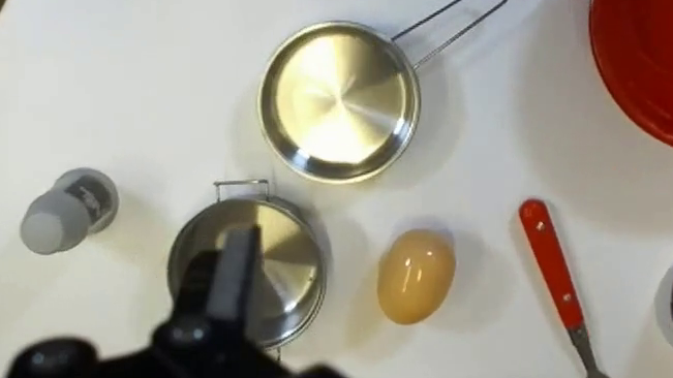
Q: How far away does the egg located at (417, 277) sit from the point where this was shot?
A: around 489 mm
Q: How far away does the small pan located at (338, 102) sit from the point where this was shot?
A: around 490 mm
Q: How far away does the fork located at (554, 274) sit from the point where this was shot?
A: around 495 mm
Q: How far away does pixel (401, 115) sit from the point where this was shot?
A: around 488 mm
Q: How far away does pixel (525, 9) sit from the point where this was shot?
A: around 470 mm
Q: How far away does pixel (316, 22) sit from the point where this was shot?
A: around 460 mm
